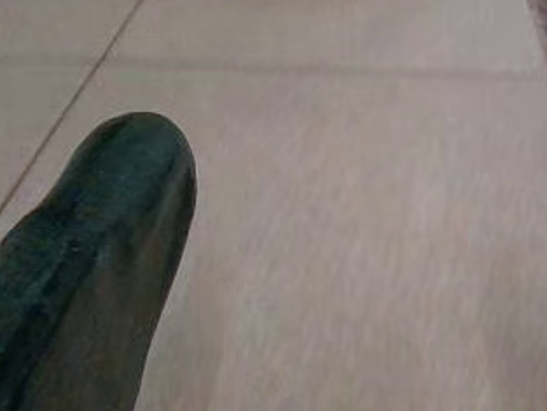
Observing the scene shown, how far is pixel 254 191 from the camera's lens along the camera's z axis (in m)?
0.225

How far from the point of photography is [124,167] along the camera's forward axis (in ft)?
0.288

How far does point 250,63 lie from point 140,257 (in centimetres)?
20.7

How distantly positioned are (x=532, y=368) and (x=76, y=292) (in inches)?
5.32

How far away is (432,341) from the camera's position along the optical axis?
0.179 m

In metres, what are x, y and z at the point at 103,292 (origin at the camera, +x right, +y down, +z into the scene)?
(-0.017, 0.009, 0.074)

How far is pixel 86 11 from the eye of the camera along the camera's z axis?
1.051ft

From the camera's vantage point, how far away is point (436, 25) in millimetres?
295

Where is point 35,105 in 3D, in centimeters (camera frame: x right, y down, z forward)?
(-8.7, -3.7, 26.9)

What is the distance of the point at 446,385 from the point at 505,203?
0.226ft

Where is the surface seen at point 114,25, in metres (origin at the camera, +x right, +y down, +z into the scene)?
(-0.068, -0.079, 0.310)

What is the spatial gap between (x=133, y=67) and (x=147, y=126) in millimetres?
196

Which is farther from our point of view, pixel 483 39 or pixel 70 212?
pixel 483 39

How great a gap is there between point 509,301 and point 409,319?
28 mm

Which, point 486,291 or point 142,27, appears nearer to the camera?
point 486,291

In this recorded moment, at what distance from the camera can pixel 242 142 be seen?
0.244m

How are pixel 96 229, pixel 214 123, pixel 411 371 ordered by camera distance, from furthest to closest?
pixel 214 123
pixel 411 371
pixel 96 229

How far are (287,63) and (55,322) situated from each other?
0.224 m

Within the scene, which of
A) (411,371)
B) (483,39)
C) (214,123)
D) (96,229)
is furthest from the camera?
(483,39)

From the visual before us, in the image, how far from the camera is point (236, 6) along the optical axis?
0.315 metres

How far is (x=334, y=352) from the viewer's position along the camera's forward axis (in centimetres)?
18.0

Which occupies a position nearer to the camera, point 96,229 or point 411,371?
point 96,229

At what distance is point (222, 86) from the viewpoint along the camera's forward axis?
27.0 cm
